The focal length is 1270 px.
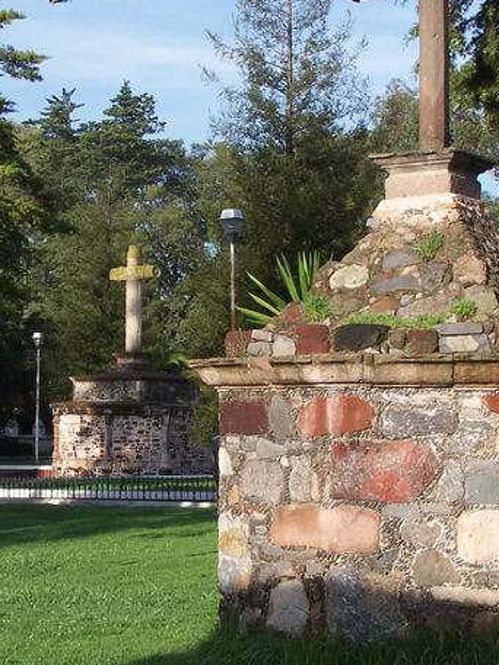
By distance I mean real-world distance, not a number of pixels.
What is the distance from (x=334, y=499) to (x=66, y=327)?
37483 millimetres

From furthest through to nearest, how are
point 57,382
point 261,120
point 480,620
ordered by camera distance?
point 57,382
point 261,120
point 480,620

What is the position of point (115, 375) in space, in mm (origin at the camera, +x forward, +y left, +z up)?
(33742, 3548, -1144)

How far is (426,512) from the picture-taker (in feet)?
23.9

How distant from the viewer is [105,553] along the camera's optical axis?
47.4 ft

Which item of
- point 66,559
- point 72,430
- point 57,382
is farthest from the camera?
point 57,382

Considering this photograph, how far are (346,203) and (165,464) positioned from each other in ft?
35.5

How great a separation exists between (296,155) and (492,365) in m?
19.8

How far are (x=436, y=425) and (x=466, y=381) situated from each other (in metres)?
0.30

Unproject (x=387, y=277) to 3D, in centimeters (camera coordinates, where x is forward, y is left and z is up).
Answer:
(784, -84, 34)

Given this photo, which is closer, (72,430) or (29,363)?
(72,430)

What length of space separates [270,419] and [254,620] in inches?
49.1

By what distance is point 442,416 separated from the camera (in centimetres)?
731

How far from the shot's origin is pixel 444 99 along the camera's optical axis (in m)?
8.26

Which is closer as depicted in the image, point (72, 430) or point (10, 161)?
point (10, 161)

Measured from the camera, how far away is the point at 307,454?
766cm

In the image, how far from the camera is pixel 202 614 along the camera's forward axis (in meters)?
9.68

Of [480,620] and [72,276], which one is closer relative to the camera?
[480,620]

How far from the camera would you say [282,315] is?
26.4ft

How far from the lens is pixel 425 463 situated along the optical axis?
7316mm

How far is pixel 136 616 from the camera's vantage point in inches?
384

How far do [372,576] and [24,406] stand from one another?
1751 inches

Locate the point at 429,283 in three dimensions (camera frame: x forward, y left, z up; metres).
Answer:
(7.68, -1.08, 0.29)
